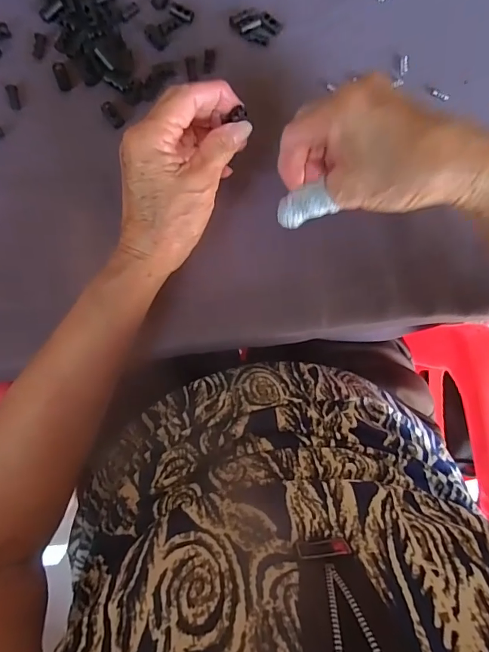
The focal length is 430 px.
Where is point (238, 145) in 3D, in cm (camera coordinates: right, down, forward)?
(-0.4, -12.4, 29.0)

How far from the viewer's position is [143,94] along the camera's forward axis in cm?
32.6

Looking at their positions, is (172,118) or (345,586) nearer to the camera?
(345,586)

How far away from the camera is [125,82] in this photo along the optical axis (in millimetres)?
323

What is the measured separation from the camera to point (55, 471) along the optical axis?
0.264 m

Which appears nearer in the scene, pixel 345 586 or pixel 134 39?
pixel 345 586

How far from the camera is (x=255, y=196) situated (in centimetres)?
31.9

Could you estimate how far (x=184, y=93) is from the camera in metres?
0.260

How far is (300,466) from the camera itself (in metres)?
0.269

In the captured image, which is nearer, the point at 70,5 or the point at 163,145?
the point at 163,145

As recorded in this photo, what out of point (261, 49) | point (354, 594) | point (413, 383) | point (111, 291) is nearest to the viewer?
point (354, 594)

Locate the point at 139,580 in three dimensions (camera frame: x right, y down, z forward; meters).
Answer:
(-0.051, 0.123, 0.206)

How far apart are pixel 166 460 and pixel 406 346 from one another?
0.293m

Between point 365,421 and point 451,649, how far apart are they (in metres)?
0.166

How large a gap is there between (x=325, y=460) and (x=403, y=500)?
51 millimetres

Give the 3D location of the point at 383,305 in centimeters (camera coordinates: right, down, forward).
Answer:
(10.9, -1.6, 33.4)

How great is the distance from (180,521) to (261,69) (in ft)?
1.083

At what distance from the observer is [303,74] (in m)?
0.335

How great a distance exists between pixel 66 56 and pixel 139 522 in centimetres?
34.1

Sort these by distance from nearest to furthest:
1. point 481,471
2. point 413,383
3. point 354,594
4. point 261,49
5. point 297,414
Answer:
point 354,594
point 297,414
point 261,49
point 481,471
point 413,383

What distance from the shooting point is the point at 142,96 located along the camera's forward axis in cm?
32.6

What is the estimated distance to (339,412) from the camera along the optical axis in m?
0.319

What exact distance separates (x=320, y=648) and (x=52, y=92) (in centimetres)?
38.1
